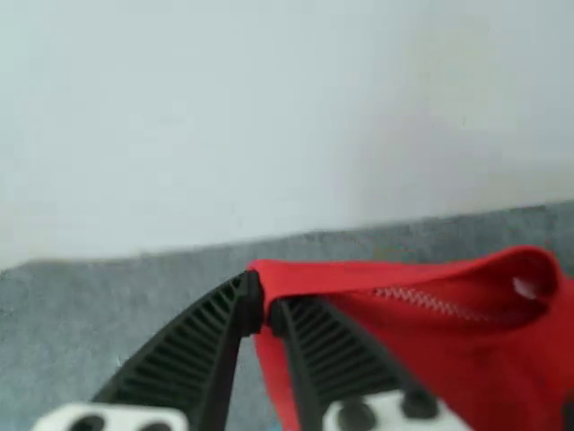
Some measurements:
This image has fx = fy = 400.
Prompt: What's the z-distance of the point at [558, 224] from the camera?
Response: 0.351 meters

Prompt: Can you tell how far the point at [90, 145] is from the camera?
Response: 0.328 meters

Prompt: how far away is the point at [226, 166] from the camera in this shot
Response: 0.347 meters

Prompt: i need the depth for the point at [64, 88]
Response: 0.285 meters

Prompt: nearer the camera? the point at [324, 150] or the point at [141, 92]
Response: the point at [141, 92]

Prompt: How far is the point at [138, 156] from me, looking through this camera?
Response: 0.339 meters

